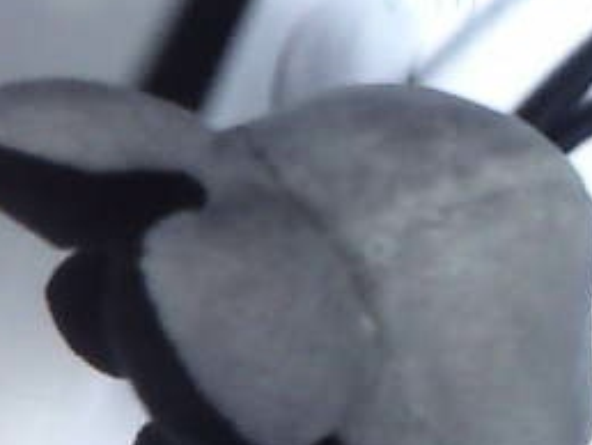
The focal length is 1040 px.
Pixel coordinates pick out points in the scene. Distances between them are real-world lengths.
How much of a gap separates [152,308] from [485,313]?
3.4 cm

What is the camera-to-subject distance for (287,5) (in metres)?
0.19

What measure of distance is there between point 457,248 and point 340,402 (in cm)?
2.0

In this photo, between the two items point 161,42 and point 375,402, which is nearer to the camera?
point 375,402

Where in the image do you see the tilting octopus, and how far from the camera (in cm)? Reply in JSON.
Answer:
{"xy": [391, 292], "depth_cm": 9.6}

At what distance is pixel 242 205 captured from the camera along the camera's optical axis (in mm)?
95

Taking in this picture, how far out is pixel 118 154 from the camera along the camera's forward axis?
0.10m

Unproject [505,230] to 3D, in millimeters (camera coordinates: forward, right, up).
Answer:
(104, 21, -1)

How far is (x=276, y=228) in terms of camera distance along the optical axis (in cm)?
9.4

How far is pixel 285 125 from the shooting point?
107mm

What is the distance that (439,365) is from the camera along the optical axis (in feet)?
0.32

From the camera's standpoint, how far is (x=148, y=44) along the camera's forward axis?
0.18 m

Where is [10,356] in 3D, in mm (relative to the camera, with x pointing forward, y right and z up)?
(182, -45, -21)

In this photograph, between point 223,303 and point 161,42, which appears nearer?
point 223,303

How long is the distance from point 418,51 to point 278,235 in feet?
0.36

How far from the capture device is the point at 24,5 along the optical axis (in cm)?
17.8

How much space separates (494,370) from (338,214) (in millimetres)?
22

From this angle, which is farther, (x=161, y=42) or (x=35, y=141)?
(x=161, y=42)
